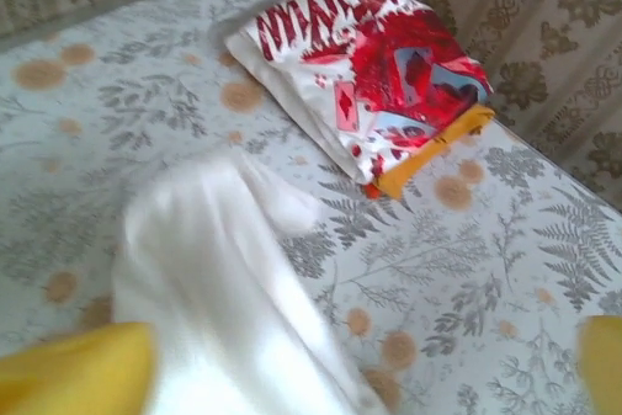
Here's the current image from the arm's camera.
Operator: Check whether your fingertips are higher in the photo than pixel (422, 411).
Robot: Yes
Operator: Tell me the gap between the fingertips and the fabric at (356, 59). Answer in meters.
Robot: Around 0.395 m
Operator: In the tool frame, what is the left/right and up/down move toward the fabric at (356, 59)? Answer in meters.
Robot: 0.003 m to the left and 0.039 m down
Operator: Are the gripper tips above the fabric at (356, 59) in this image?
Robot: No
